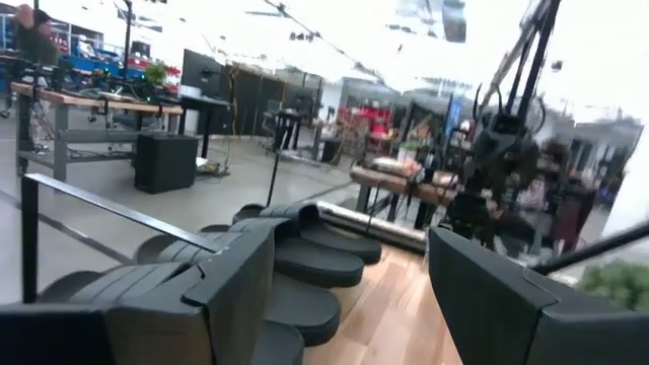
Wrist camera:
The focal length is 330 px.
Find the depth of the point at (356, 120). 5.26 m
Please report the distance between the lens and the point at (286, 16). 5.09 m
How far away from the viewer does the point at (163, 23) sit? 4.60 m
